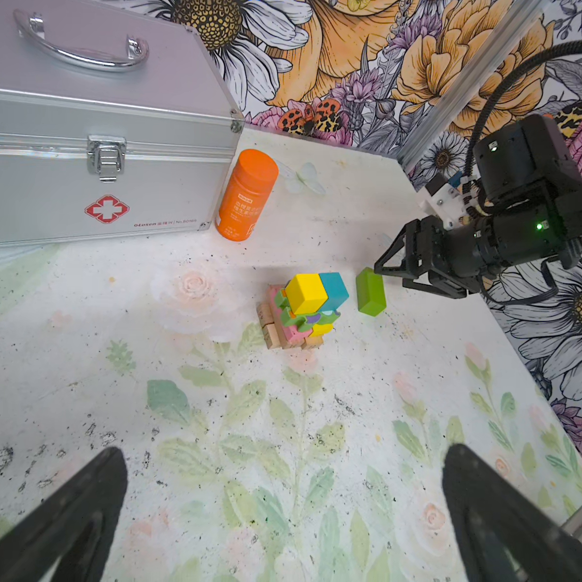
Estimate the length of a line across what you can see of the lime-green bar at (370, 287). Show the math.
Real size ≈ 6.9 cm
Edge pixels: (368, 268), (373, 316)
Apparent size = √((373 - 368)² + (316 - 268)²) = 48 px
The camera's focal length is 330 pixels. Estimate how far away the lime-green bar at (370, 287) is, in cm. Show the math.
Distance = focal length × real size / apparent size = 330 × 6.9 / 48 = 47.4 cm
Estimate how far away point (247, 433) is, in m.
0.330
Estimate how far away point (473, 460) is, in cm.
8.4
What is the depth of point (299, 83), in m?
0.625
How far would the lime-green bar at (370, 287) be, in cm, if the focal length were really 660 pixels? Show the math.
Distance = focal length × real size / apparent size = 660 × 6.9 / 48 = 94.9 cm
